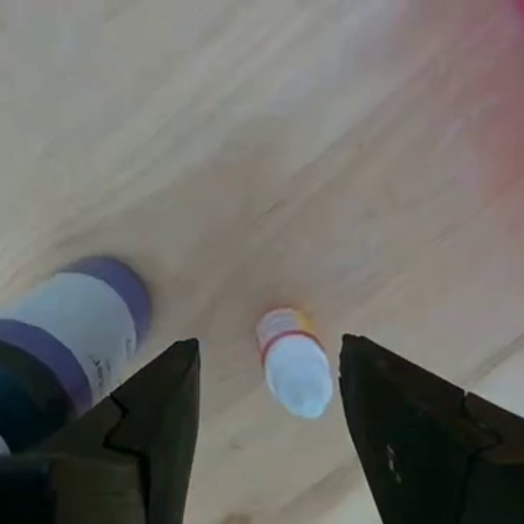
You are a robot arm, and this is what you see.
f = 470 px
Q: Is it true or false that the larger purple-labelled bottle at [37, 357] lies on the side of the tiny bottle at [294, 361] opposite the left?
A: False.
Q: Sliding the larger purple-labelled bottle at [37, 357] straight sideways in the image until it meets the tiny bottle at [294, 361], which direction would it travel: right or left?
A: Right.
